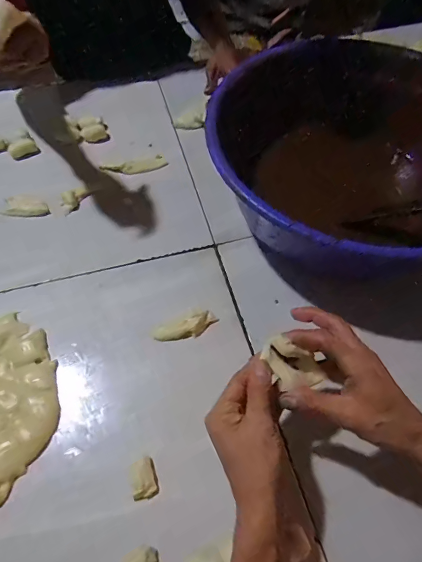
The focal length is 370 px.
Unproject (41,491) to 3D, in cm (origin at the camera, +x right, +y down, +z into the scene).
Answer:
(-19.1, 23.7, 41.9)

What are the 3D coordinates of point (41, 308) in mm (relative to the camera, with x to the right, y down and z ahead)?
(-237, 39, 523)

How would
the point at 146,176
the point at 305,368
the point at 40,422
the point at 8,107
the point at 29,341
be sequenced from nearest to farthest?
the point at 305,368 → the point at 40,422 → the point at 29,341 → the point at 146,176 → the point at 8,107

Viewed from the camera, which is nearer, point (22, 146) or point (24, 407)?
point (24, 407)

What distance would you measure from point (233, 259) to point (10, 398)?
348 millimetres

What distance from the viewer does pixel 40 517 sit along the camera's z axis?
1.344 feet

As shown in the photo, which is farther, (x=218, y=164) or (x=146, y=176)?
(x=146, y=176)

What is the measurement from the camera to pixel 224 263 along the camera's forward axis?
0.567 m

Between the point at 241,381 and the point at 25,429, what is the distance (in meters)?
0.269

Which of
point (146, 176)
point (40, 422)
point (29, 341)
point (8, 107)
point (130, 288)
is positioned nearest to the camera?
point (40, 422)

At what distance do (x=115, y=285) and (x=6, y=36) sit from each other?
0.320 m

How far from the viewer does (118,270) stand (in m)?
0.566

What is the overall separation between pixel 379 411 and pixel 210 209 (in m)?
0.405

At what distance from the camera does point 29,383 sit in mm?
462

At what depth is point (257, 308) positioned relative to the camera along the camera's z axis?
0.531m

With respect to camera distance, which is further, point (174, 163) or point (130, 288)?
point (174, 163)

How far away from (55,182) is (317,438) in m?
0.655

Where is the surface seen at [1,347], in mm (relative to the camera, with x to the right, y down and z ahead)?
(-275, 87, 489)

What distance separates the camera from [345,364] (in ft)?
1.104

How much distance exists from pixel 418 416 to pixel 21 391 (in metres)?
0.434

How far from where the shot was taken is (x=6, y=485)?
16.10 inches

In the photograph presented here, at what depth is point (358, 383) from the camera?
33.2cm

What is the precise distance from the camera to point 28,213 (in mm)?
612
